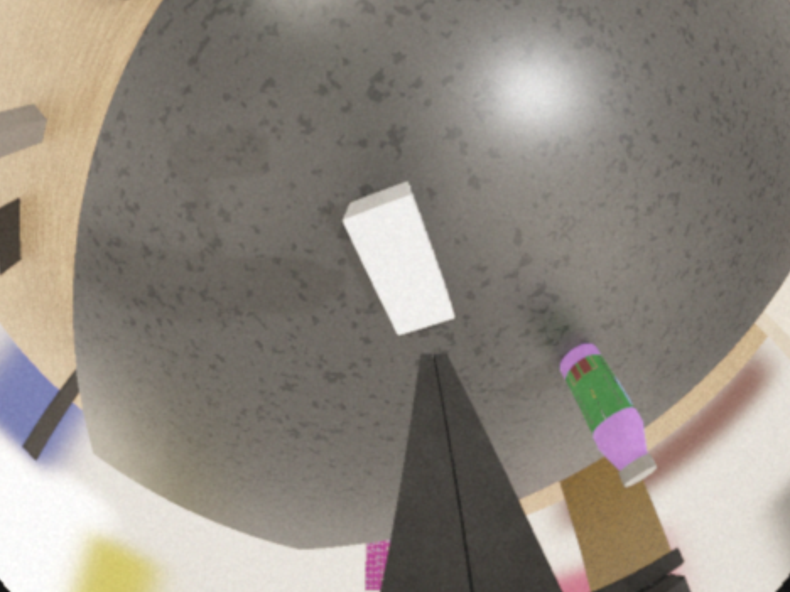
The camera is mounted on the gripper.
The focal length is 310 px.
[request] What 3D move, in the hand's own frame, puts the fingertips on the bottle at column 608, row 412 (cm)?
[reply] To get to the bottle at column 608, row 412: 16.0 centimetres to the right, 10.0 centimetres down and 3.3 centimetres forward.
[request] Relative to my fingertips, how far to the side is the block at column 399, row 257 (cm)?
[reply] Approximately 1.2 centimetres to the left.
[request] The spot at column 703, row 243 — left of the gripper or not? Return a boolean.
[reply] false
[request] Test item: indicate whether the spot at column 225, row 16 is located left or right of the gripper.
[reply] The spot at column 225, row 16? left.
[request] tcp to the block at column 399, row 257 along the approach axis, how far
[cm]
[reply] 6.6 centimetres along the approach axis.
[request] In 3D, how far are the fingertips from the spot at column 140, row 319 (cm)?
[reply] Roughly 29.8 centimetres.
